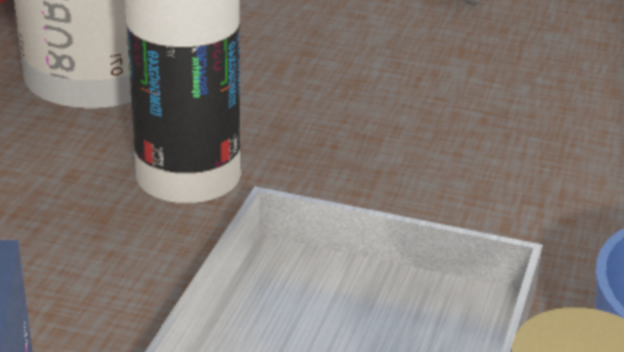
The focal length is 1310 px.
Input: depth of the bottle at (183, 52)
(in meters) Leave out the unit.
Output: 0.539
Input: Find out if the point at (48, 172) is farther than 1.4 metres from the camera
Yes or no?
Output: No.
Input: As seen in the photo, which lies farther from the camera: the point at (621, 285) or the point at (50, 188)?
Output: point at (50, 188)
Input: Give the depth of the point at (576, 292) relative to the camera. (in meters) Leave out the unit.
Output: 0.532
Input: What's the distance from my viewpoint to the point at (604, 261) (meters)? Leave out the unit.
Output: 0.404
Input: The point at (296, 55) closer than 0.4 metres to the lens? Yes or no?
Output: No.
